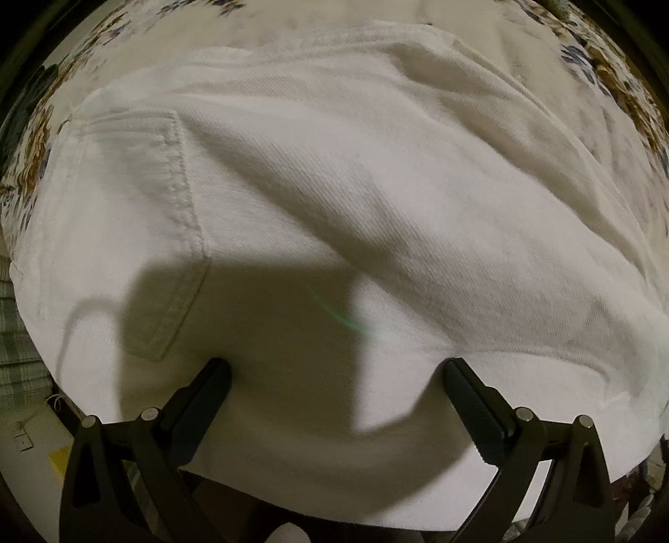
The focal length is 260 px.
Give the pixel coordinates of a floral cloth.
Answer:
(37,138)

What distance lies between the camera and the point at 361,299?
9.6cm

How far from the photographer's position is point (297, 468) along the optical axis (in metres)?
0.088

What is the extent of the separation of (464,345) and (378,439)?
5.4cm

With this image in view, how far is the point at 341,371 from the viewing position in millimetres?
94

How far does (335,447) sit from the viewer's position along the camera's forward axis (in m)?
0.091

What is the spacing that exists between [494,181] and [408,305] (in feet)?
0.239

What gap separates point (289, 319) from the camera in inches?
3.74

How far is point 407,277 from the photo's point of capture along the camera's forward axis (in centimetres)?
9.4

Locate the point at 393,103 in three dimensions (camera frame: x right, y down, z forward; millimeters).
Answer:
(27, -84, 97)

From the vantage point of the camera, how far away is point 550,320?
9.5 cm

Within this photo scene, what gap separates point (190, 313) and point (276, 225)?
51 mm

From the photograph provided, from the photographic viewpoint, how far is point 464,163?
0.097 m

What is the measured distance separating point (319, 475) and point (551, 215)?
0.166 meters

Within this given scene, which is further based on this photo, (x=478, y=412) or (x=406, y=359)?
(x=406, y=359)

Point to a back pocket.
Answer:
(167, 233)

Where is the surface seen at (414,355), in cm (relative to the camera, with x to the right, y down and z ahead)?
(3.1, 2.9, 9.7)

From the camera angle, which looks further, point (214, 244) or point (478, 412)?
point (214, 244)
